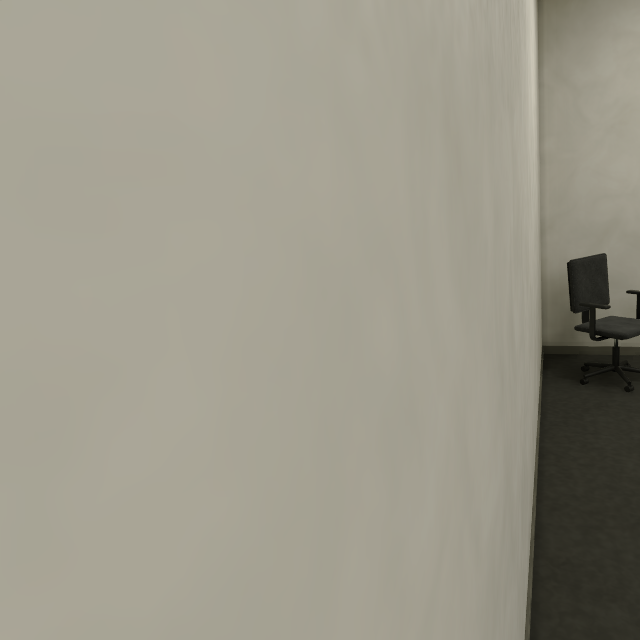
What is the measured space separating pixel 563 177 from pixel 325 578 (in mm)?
4978

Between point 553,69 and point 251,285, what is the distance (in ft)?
16.677

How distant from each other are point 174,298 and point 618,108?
510.4 cm

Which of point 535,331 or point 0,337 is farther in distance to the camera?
point 535,331

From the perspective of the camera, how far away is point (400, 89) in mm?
373

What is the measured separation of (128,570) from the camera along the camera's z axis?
0.433 feet

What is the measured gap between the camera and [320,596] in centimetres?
24.0

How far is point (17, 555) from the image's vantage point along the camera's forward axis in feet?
0.344

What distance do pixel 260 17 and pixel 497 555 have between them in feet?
3.361

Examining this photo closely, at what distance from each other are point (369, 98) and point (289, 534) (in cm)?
24.3

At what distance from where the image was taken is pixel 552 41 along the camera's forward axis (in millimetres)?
4329

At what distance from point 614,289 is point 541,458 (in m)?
2.240

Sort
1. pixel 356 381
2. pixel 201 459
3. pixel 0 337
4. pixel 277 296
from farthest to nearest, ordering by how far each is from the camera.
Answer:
pixel 356 381 > pixel 277 296 > pixel 201 459 > pixel 0 337

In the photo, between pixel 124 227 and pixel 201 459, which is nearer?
pixel 124 227

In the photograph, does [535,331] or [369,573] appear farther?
[535,331]

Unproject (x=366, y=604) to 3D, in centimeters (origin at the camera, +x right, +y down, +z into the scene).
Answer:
(2.7, 16.3, 29.8)

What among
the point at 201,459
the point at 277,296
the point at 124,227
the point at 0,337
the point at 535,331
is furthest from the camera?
the point at 535,331

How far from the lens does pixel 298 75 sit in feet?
0.731

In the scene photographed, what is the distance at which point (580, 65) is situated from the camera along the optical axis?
429.3cm

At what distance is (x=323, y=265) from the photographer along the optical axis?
24.6 centimetres

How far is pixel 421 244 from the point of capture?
0.430 metres

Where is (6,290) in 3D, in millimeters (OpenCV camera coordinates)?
(-62, -6, 103)

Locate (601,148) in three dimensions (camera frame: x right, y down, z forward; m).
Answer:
(2.364, -1.440, 4.376)
